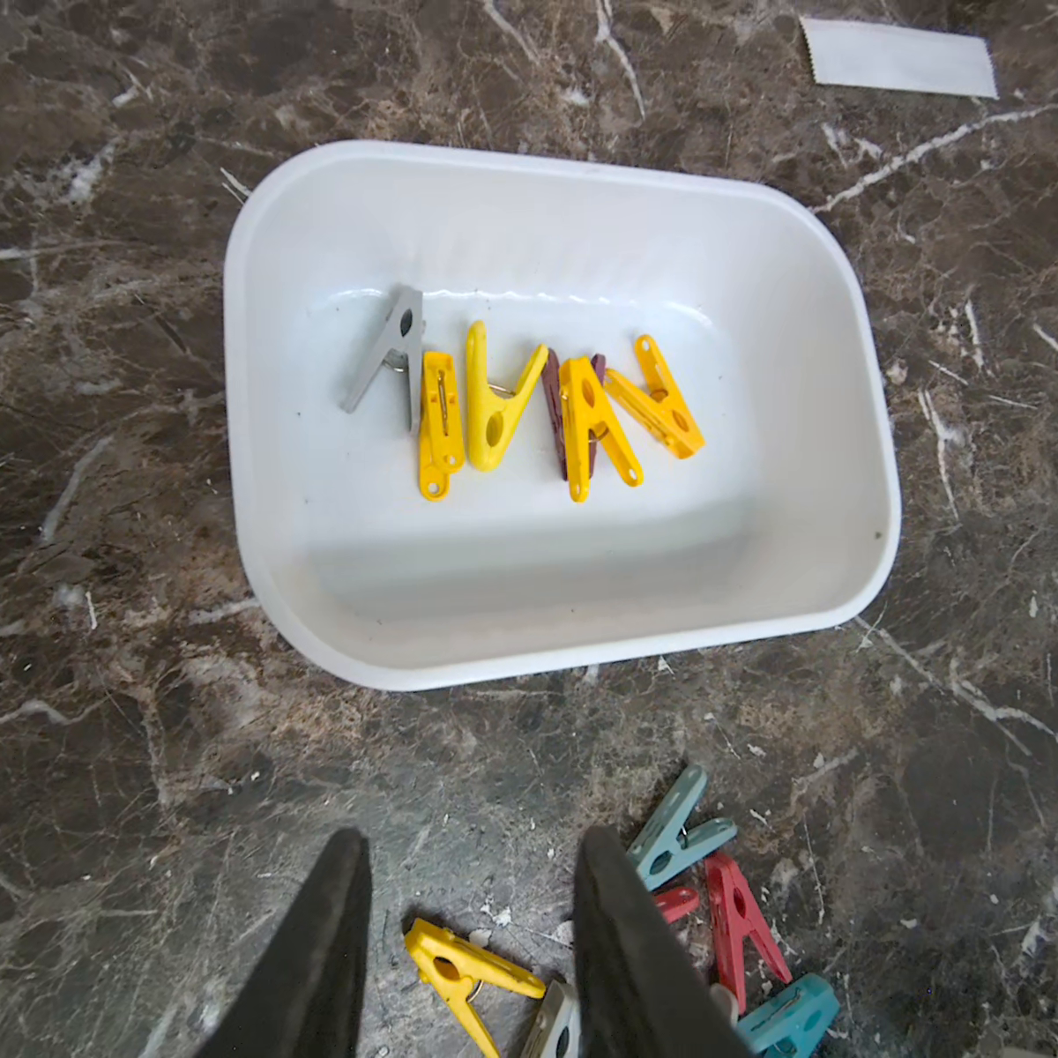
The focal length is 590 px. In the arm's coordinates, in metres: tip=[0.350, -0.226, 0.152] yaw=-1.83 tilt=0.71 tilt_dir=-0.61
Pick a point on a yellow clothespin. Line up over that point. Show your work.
Yellow clothespin: pixel (457, 964)
Going straight down, the gripper lands at: (365, 741)
Offset right in the image ~ 0.034 m
Offset up in the image ~ -0.072 m
Image right, in the arm's axes = (cos(yaw), sin(yaw)) = (cos(-1.83), sin(-1.83)) = (-0.256, -0.967)
Image up, in the arm's axes = (-sin(yaw), cos(yaw)) = (0.967, -0.256)
Move = offset right * image right + offset up * image up = 0.034 * (-0.256, -0.967) + (-0.072) * (0.967, -0.256) = (-0.078, -0.014) m
New position = tip + move = (0.350, -0.226) + (-0.078, -0.014) = (0.272, -0.240) m
Distance to move = sqrt((-0.078)**2 + (-0.014)**2) = 0.079 m
Lined up before moving (within 0.02 m)? 0.079 >= 0.02, so no
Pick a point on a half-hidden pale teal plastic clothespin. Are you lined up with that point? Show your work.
Half-hidden pale teal plastic clothespin: pixel (663, 853)
Going straight down, the gripper lands at: (365, 741)
Offset right in the image ~ 0.124 m
Offset up in the image ~ -0.047 m
Image right, in the arm's axes = (cos(yaw), sin(yaw)) = (cos(-1.83), sin(-1.83)) = (-0.256, -0.967)
Image up, in the arm's axes = (-sin(yaw), cos(yaw)) = (0.967, -0.256)
Move = offset right * image right + offset up * image up = 0.124 * (-0.256, -0.967) + (-0.047) * (0.967, -0.256) = (-0.077, -0.108) m
New position = tip + move = (0.350, -0.226) + (-0.077, -0.108) = (0.273, -0.334) m
Distance to move = sqrt((-0.077)**2 + (-0.108)**2) = 0.133 m
Lined up (within 0.02 m)? 0.133 >= 0.02, so no
